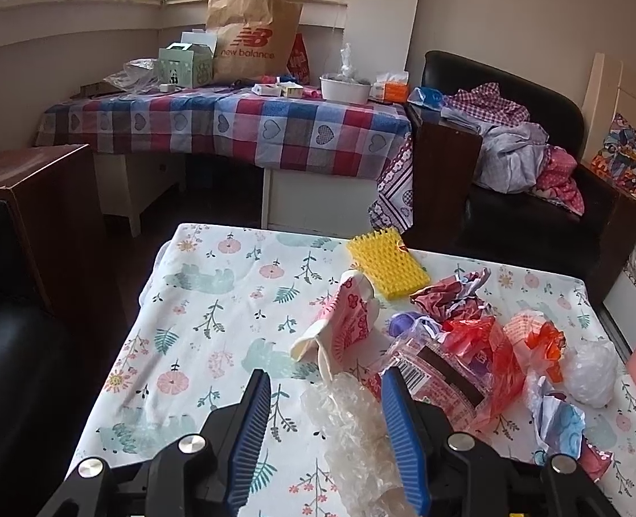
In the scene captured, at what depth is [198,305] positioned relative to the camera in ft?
0.97

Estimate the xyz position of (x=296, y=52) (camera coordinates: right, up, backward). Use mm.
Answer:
(-104, 947, -1408)

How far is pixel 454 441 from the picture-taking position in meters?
0.07

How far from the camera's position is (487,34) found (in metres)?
1.23

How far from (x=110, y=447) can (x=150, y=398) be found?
0.05m

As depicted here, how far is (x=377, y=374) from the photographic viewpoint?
23.5cm

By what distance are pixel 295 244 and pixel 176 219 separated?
1.14m

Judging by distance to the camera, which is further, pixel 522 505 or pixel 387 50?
pixel 387 50

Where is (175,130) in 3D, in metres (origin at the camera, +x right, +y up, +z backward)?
(-0.443, 0.405, -0.980)

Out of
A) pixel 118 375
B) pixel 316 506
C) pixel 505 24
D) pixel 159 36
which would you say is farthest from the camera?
pixel 159 36

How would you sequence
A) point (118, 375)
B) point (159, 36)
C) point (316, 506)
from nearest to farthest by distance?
point (316, 506)
point (118, 375)
point (159, 36)

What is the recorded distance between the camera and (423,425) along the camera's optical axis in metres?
0.08

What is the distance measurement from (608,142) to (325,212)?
1.41 m

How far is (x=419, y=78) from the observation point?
1.40 metres

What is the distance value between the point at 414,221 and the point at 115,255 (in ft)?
3.36

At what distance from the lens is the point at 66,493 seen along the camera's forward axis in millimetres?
49

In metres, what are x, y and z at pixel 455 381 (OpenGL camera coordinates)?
(0.087, -0.077, -0.200)

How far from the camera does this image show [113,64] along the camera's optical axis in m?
1.23

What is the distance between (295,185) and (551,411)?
986 millimetres

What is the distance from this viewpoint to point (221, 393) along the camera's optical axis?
0.23 metres

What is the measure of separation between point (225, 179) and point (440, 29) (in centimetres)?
122.6

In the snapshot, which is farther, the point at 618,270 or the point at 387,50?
the point at 387,50

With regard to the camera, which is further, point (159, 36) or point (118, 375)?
point (159, 36)
